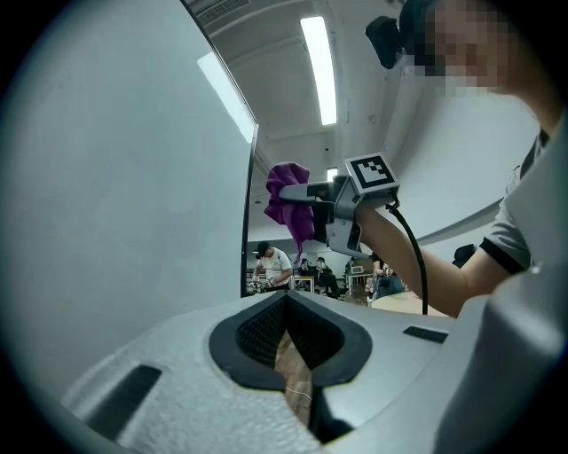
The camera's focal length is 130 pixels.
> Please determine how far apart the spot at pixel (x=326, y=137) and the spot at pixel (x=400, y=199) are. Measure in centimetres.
199.1 centimetres
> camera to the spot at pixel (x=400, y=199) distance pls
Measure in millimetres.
2271 millimetres
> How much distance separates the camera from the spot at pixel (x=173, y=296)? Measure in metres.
0.127 metres
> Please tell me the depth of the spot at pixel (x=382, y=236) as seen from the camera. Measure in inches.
7.1 inches
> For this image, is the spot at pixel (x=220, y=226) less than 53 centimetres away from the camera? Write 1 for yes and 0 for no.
1
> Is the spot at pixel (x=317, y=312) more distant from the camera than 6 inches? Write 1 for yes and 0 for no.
0
